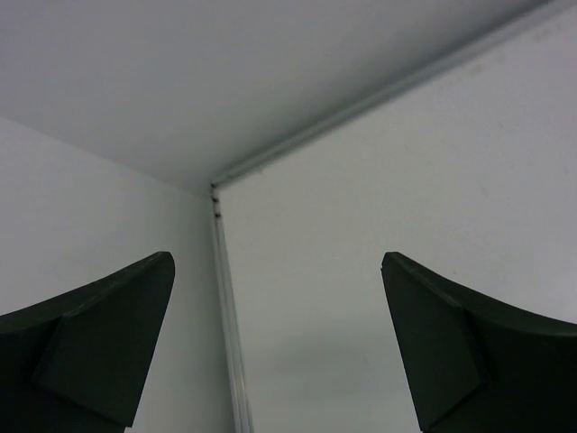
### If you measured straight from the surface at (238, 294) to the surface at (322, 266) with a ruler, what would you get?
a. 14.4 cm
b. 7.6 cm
a

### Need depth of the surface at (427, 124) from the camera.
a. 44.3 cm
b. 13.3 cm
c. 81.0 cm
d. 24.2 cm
a

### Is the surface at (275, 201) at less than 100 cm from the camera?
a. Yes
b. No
a

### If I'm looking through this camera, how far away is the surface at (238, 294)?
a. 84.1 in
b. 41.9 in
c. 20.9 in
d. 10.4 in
c

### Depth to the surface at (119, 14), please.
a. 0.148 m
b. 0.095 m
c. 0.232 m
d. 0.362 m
d

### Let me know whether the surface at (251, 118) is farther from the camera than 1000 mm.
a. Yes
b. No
b

